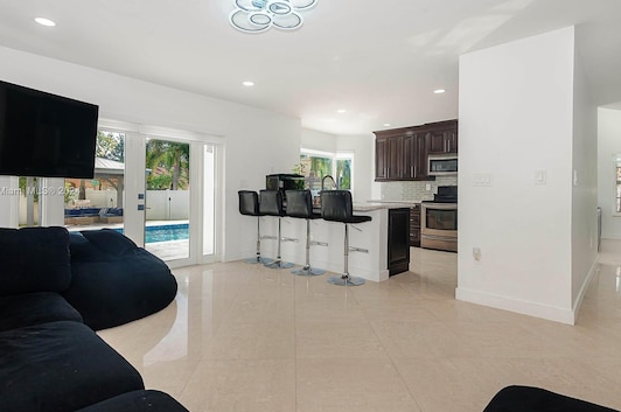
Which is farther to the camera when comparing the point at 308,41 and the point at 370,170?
the point at 370,170

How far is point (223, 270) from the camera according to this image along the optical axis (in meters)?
4.86

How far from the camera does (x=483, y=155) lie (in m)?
3.46

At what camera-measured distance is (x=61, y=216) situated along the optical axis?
378 cm

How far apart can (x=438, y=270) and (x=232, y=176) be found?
3414 millimetres

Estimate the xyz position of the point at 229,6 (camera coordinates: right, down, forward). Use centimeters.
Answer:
(-61, -151, 252)

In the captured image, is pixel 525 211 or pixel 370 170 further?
pixel 370 170

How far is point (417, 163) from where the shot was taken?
719cm

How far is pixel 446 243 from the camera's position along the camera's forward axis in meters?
6.43

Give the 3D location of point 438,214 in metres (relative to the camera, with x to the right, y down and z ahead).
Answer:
(2.42, 0.15, 6.55)

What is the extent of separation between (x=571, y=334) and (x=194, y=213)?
4610 millimetres

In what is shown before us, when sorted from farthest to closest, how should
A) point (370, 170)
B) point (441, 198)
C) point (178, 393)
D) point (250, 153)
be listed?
point (370, 170) > point (441, 198) > point (250, 153) > point (178, 393)

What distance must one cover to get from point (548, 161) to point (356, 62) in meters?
2.08

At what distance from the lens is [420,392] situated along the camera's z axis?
199 cm

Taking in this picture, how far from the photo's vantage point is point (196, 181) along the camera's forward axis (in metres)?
5.19

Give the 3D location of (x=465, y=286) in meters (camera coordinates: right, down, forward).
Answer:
(1.61, 0.83, 3.63)

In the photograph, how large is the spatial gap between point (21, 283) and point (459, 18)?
3.76 m

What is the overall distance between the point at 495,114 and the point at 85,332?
3.70 meters

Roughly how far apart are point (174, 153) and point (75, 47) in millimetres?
1918

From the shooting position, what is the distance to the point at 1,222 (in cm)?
334

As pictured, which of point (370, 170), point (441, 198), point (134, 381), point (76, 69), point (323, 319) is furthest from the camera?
point (370, 170)

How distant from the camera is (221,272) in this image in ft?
15.5

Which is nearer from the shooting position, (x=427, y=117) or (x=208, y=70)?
(x=208, y=70)
